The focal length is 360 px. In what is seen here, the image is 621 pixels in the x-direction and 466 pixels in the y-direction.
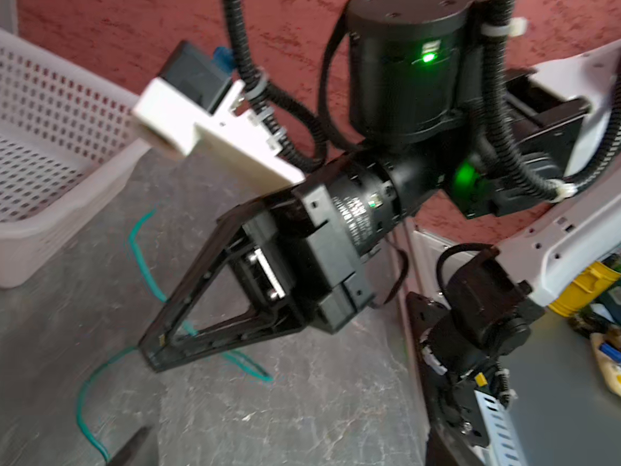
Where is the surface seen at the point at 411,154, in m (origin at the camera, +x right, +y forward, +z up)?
(0.060, 0.221, 0.044)

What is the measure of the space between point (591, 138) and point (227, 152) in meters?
0.22

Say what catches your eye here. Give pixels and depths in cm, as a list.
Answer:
- table (84, 397): 27.6 cm

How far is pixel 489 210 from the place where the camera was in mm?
238

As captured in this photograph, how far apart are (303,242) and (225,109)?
0.241 feet

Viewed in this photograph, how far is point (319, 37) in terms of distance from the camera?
569 millimetres

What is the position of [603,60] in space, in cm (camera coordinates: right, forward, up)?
(19.5, 25.4, 10.8)

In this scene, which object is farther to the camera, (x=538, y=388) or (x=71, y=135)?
(x=538, y=388)

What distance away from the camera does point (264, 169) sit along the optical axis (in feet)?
0.59

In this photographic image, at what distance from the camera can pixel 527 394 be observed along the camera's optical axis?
50.7 cm

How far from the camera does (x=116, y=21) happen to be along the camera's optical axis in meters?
0.57

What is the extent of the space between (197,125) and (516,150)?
0.17 meters

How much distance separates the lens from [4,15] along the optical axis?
55.7 cm

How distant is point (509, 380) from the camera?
0.51 meters

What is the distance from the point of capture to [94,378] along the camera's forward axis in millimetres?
289

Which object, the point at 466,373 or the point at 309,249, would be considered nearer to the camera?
the point at 309,249

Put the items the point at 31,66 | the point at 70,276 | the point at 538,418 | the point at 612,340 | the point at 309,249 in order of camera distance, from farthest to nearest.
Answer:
the point at 612,340
the point at 538,418
the point at 31,66
the point at 70,276
the point at 309,249

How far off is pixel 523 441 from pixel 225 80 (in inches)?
19.69
